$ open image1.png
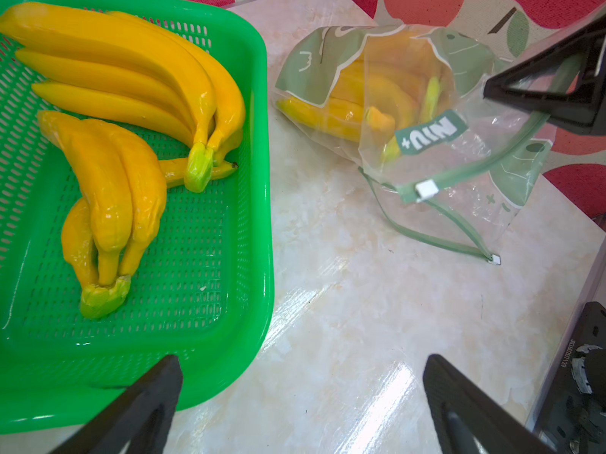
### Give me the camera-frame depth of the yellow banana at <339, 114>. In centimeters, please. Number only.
30.1

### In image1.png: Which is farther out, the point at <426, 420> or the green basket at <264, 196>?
point at <426, 420>

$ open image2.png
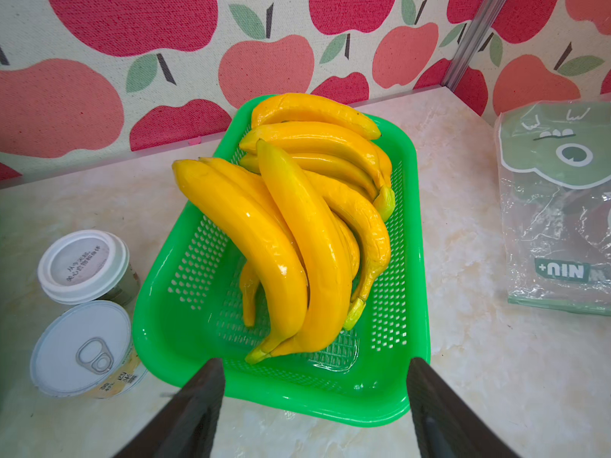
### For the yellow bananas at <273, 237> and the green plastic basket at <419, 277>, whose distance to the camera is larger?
green plastic basket

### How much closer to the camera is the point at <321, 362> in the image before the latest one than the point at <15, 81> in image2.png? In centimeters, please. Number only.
7.0

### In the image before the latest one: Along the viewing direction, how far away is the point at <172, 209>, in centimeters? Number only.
29.4

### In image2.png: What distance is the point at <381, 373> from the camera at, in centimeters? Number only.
24.8

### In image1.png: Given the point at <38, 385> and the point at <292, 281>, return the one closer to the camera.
point at <38, 385>

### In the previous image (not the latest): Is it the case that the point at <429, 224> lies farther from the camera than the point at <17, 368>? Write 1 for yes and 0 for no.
1

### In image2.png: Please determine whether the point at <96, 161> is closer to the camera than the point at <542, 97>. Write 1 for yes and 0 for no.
1

